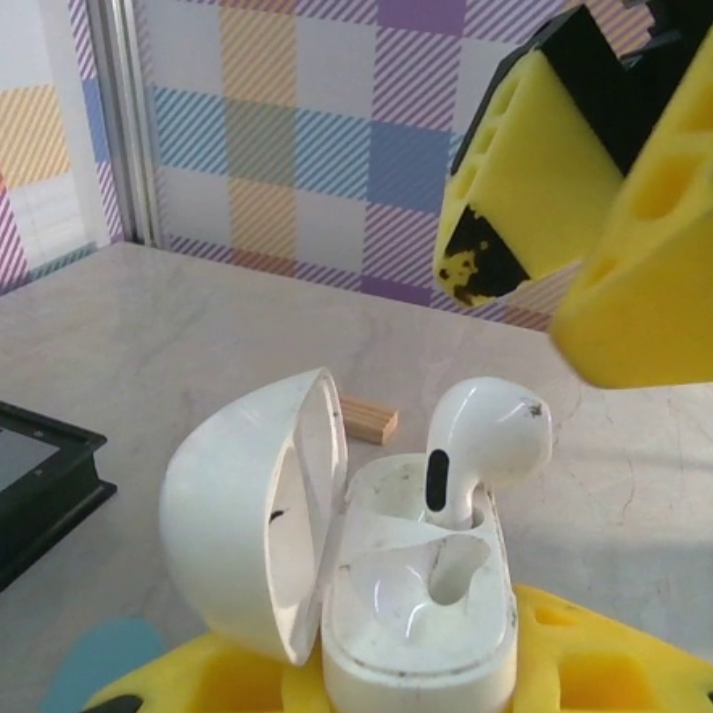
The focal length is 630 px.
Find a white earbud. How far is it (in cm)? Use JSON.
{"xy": [488, 438], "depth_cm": 7.9}
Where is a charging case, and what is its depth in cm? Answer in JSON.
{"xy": [285, 554], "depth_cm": 6.6}
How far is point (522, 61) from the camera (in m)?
0.159
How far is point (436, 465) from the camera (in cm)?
8.0
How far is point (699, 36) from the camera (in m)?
0.142
